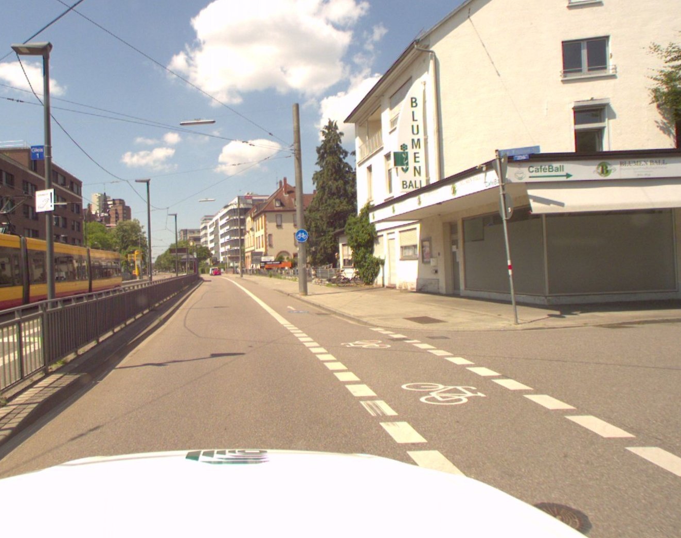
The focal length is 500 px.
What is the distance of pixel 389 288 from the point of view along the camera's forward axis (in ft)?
85.7

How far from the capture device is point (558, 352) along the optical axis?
858 centimetres

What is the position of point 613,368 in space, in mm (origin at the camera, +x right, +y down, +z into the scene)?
(3276, 1234, 7372)

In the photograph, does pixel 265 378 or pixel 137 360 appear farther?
pixel 137 360

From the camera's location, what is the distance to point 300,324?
1329cm

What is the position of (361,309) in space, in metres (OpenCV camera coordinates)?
(0.46, 1.25, 16.36)

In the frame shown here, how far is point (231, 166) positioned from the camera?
76.1ft

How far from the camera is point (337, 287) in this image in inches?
1205

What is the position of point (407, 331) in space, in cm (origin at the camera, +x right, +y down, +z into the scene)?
(129, 132, 1149)

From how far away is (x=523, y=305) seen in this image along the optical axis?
50.7ft

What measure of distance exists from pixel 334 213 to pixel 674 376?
143 ft

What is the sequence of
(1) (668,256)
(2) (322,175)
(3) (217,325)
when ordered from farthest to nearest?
(2) (322,175) → (1) (668,256) → (3) (217,325)

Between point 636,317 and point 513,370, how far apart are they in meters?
6.59

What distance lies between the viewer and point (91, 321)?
8.09 m

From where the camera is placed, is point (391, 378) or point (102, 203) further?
point (102, 203)

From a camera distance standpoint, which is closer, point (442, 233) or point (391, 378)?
point (391, 378)

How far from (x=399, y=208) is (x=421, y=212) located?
105 centimetres

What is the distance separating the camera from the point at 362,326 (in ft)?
41.2

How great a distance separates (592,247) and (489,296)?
340 centimetres

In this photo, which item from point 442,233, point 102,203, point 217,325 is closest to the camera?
point 217,325

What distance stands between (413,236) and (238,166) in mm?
8574

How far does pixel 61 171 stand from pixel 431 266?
65.9 m

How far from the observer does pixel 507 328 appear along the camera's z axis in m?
11.5
